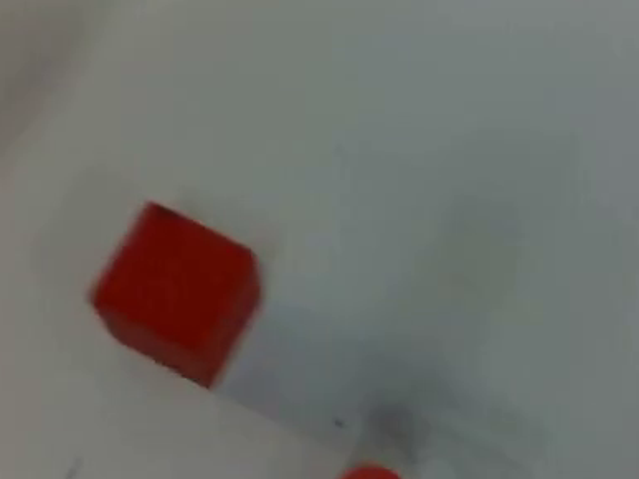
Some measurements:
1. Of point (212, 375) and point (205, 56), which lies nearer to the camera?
point (212, 375)
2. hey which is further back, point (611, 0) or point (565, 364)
point (611, 0)
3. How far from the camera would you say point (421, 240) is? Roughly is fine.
about 45 cm
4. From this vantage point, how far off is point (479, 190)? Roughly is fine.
about 46 cm
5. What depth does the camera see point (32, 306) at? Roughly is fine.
about 44 cm
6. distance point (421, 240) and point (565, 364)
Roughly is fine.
about 8 cm
